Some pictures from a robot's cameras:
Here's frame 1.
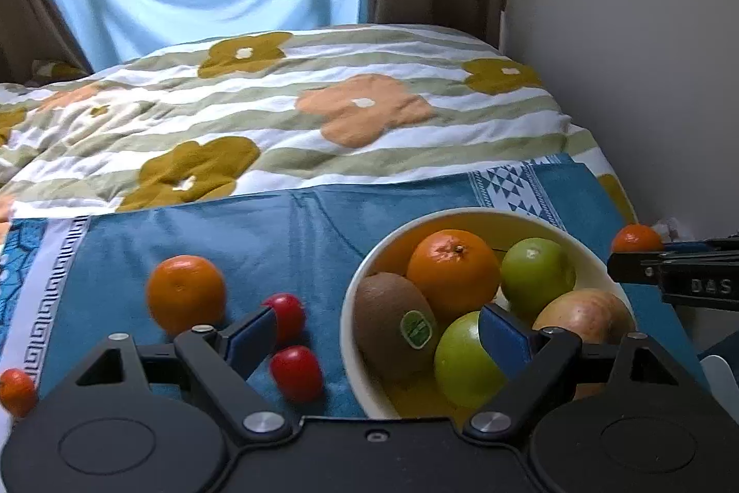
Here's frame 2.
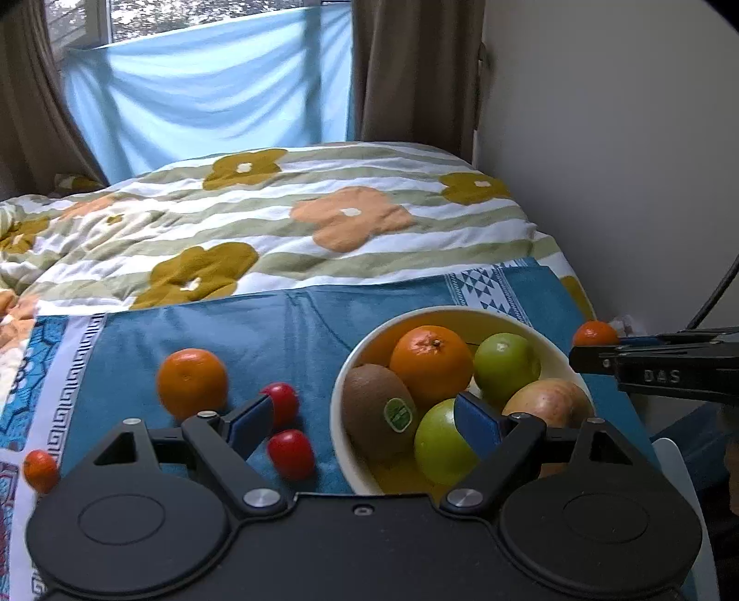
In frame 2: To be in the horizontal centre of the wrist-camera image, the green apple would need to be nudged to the left.
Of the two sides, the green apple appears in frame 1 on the right.
